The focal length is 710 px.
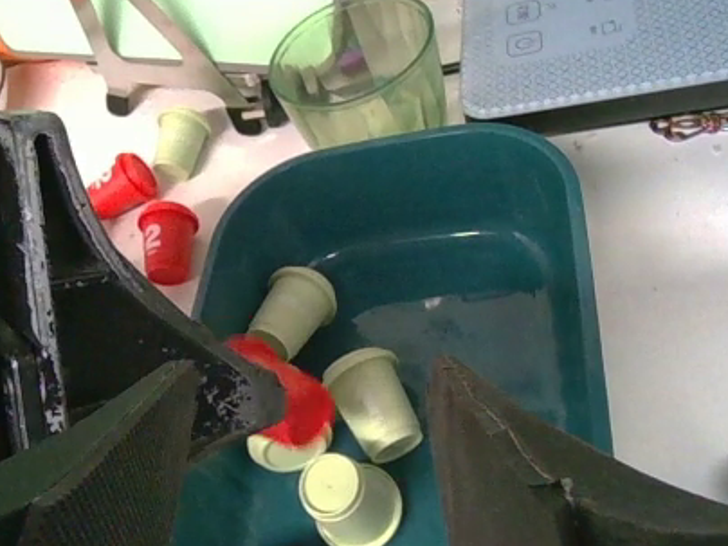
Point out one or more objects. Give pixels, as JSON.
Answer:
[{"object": "blurred red capsule", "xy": [300, 390]}, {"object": "green glass cup", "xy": [355, 63]}]

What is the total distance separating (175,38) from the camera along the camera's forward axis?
0.437m

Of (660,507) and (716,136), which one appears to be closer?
(660,507)

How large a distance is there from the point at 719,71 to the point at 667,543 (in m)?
0.318

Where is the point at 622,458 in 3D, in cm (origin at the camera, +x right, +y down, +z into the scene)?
(10.1, 7.3, 28.4)

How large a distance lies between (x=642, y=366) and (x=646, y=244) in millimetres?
64

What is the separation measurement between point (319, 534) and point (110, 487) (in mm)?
220

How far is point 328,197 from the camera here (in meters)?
0.355

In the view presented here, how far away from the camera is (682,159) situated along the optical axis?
1.175 feet

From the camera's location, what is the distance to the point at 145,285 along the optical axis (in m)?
0.179

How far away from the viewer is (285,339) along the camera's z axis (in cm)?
32.8

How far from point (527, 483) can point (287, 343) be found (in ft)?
0.826

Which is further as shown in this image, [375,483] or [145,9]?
[145,9]

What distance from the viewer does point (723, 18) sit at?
0.337 metres

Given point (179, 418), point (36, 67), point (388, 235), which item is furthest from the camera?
point (36, 67)

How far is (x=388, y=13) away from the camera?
36.7 centimetres

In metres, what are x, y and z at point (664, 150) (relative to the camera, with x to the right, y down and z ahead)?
(0.149, -0.061, 0.365)

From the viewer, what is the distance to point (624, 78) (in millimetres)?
333
